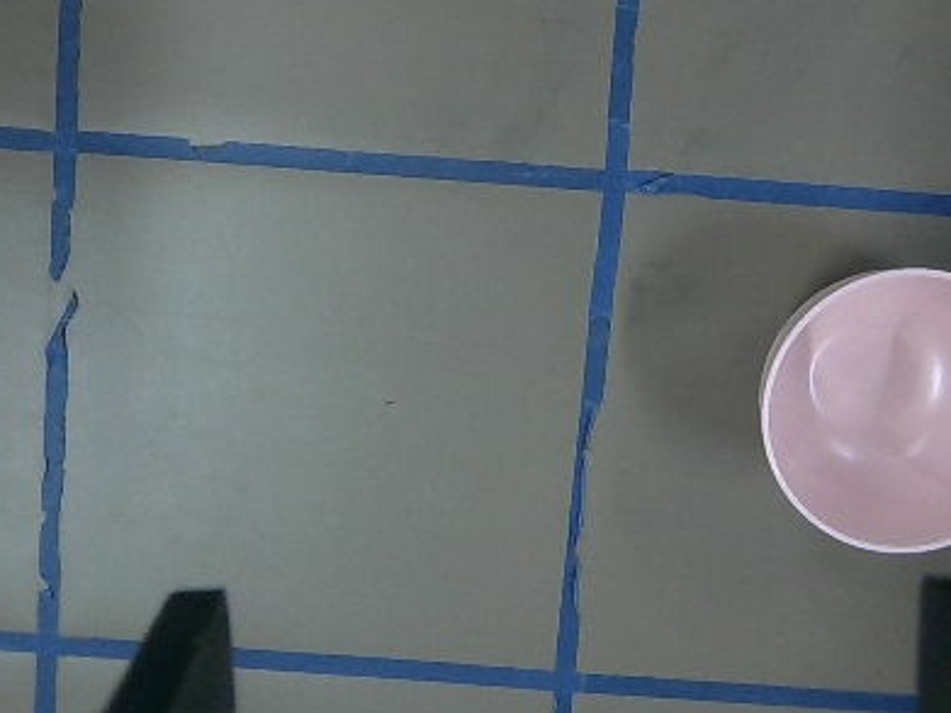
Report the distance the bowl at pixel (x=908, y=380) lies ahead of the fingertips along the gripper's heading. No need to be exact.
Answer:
35 centimeters or so.
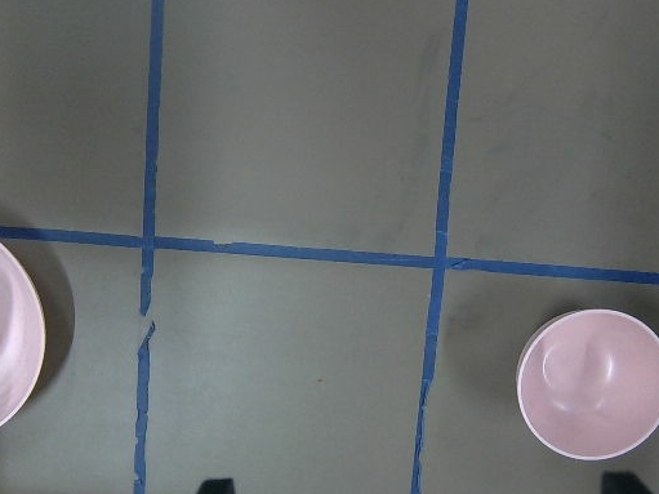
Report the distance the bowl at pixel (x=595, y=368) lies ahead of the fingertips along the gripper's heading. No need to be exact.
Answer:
35 centimeters or so.
